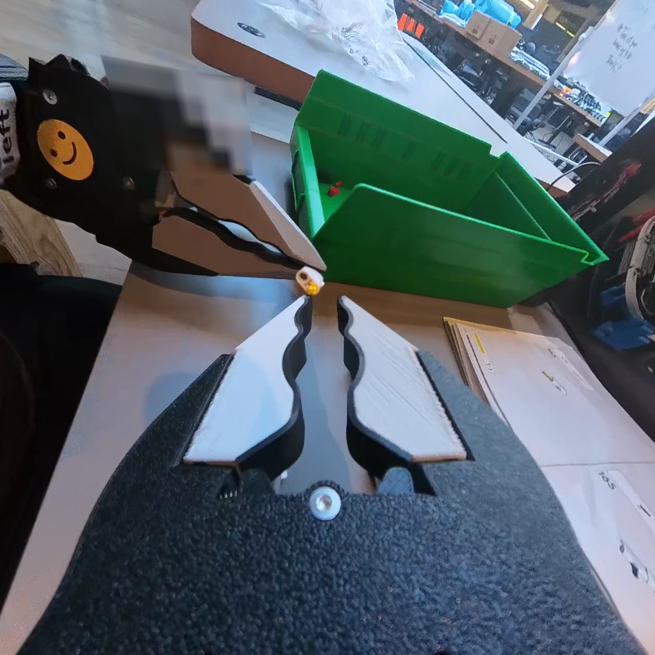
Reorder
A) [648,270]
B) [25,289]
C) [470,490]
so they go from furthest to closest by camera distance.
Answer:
[648,270], [25,289], [470,490]

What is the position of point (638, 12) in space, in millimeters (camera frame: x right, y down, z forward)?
(2062, -2090, 1825)

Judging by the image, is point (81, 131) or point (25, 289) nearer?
point (81, 131)

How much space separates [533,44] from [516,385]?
3812 millimetres

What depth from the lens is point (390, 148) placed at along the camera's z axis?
351 millimetres

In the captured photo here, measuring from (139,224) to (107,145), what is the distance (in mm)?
38

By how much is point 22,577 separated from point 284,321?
0.483 ft

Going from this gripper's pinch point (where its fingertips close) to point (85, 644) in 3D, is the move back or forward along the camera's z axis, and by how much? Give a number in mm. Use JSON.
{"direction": "back", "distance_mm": 116}

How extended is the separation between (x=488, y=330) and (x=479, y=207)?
0.216m

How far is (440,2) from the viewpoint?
328.9cm

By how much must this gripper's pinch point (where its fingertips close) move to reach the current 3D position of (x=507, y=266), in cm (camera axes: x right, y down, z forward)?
(17.6, -4.5, 11.7)

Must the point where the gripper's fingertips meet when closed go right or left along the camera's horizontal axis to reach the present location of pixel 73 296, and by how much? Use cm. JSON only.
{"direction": "left", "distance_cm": 25.7}

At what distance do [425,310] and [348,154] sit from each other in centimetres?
22.1

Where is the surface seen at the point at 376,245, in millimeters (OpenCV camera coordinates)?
(40, -67, 225)

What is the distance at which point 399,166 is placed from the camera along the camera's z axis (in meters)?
0.370

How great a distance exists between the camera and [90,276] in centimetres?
89.6

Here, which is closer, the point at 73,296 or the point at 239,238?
the point at 239,238

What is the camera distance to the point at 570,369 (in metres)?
0.311

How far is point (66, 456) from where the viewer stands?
0.442 ft

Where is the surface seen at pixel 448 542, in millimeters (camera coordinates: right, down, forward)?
(21, 36, 47)

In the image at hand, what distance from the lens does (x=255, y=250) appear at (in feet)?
0.555

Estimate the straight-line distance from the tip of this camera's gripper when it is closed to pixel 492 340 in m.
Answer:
0.224

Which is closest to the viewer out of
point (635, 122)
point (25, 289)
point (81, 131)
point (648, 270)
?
point (81, 131)

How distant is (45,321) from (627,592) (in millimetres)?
467

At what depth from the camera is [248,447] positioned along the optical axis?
0.065 m

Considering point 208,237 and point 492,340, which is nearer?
point 208,237

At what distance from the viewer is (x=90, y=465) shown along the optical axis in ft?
0.447
